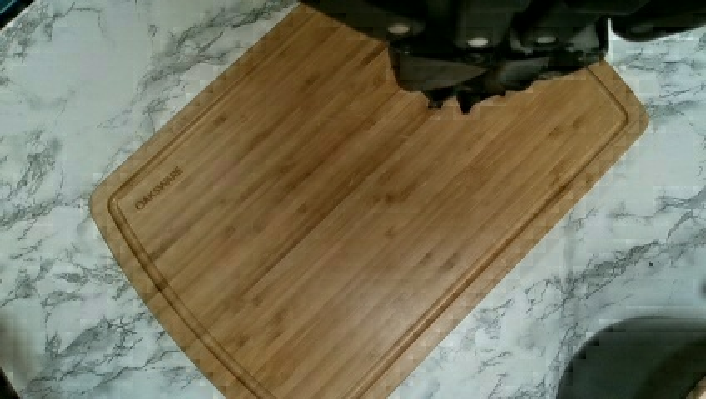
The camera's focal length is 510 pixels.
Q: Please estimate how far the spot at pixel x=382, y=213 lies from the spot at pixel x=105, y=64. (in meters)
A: About 0.294 m.
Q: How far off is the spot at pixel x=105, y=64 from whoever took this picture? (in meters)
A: 0.479 m or so.
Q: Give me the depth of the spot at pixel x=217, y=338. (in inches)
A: The depth is 16.4 in.
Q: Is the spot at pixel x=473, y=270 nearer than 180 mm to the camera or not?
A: No.
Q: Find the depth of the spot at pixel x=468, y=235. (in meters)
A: It's about 0.420 m away.
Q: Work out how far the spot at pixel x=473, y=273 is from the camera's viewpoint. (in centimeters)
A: Approximately 41.8 cm.
